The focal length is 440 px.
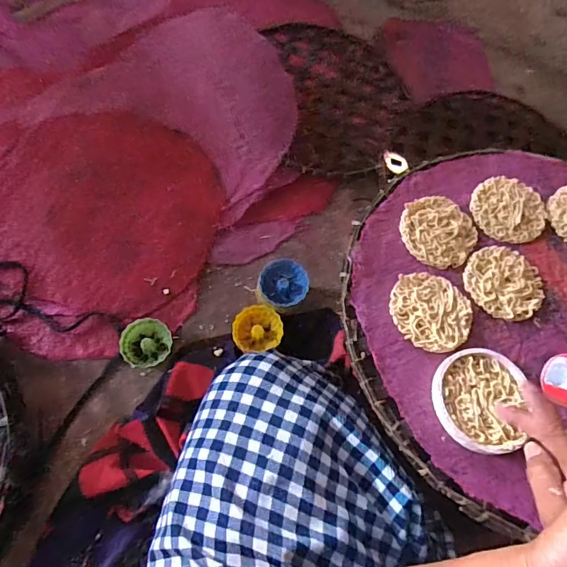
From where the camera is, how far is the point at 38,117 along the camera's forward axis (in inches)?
26.96

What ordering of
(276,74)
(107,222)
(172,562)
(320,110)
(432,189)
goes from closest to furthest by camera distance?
1. (172,562)
2. (432,189)
3. (107,222)
4. (276,74)
5. (320,110)

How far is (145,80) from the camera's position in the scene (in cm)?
72.7

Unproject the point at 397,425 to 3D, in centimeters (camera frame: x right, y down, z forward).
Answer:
(9.4, 11.7, 36.7)

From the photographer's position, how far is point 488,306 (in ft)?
1.387

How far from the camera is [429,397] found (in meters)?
0.380

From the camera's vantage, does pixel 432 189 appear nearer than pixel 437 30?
Yes

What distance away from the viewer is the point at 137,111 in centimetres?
70.8

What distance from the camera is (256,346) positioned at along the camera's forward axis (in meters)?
0.580

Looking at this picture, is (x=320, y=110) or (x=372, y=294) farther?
(x=320, y=110)

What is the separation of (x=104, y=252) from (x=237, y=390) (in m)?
0.315

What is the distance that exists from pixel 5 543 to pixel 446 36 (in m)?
1.069

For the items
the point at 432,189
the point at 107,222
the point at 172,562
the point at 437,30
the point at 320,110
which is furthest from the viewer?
the point at 437,30

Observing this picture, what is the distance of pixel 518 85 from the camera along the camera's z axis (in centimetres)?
92.3

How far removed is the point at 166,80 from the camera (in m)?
0.725

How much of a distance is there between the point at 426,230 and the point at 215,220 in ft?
1.091

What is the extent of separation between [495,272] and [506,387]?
0.366 ft

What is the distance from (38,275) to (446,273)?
0.529 meters

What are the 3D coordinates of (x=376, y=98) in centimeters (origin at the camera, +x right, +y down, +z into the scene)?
(16.7, -33.3, 80.0)

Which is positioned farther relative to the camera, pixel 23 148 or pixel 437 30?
pixel 437 30

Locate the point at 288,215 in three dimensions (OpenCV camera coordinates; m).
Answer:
(0.008, -0.105, 0.693)

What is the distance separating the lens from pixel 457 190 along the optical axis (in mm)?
476

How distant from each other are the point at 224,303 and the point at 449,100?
54.9 centimetres
